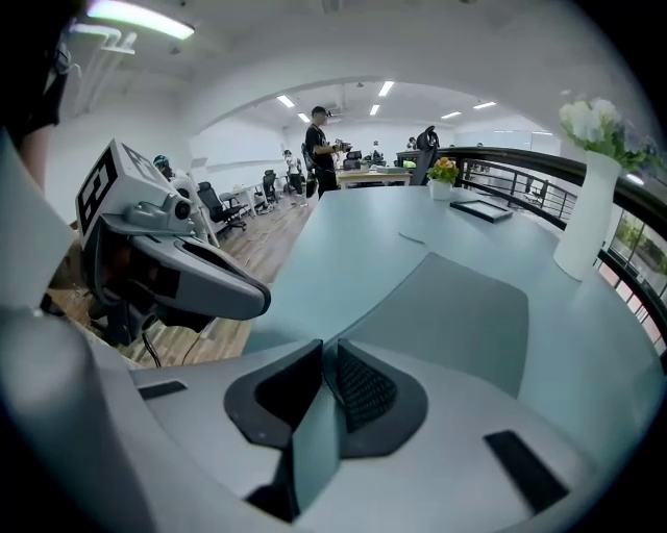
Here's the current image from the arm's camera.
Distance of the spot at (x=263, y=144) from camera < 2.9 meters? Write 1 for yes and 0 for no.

0

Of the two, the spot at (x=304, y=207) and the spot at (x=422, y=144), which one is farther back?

The spot at (x=304, y=207).

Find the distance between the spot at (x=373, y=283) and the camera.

0.20 meters.

